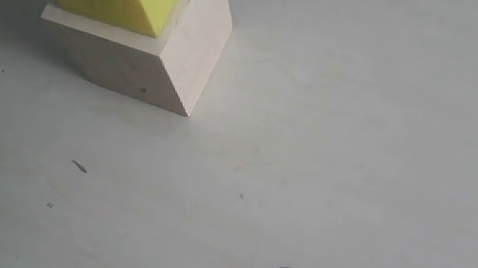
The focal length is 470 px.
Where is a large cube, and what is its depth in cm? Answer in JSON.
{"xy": [163, 71], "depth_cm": 28.1}
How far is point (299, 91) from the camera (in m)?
0.342
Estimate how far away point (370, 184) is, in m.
0.316
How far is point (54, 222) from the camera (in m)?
0.321
